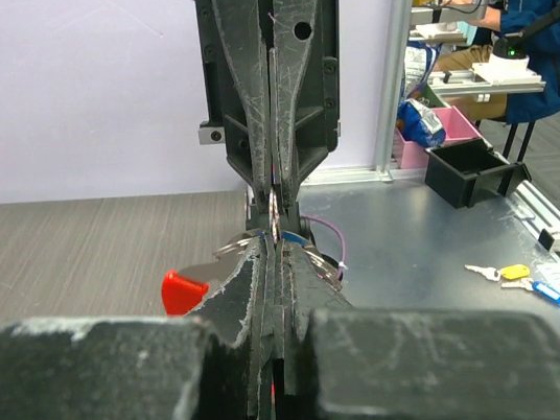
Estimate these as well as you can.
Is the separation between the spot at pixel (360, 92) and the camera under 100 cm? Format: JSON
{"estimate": true}
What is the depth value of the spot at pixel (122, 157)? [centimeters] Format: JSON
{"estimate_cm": 83.8}
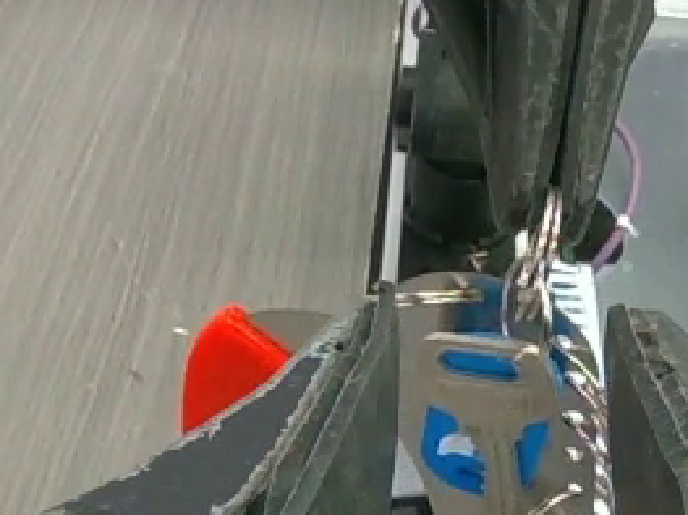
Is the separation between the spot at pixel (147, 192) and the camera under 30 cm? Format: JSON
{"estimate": false}
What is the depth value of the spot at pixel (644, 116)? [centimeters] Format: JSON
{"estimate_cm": 71.1}
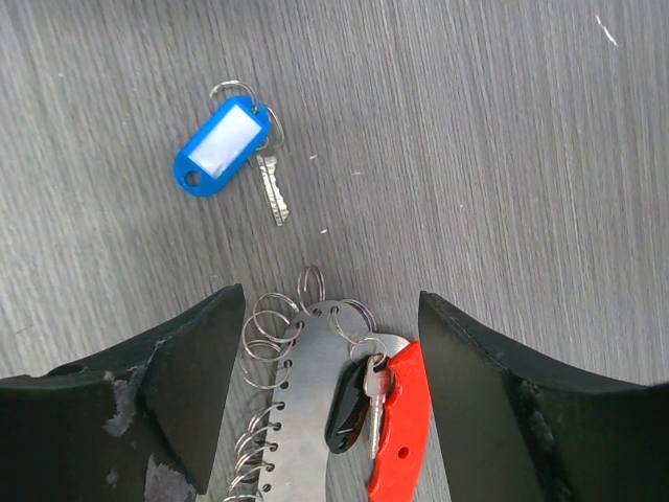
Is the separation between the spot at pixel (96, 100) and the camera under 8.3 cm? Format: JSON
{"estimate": false}
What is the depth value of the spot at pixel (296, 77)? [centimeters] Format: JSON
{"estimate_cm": 18.2}
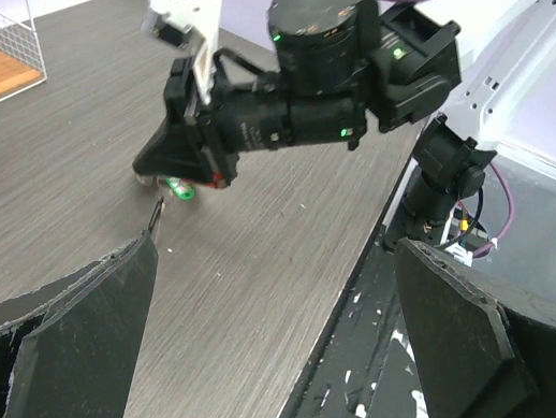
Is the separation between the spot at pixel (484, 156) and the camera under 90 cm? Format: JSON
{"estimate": true}
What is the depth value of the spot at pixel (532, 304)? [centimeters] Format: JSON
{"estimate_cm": 8.5}
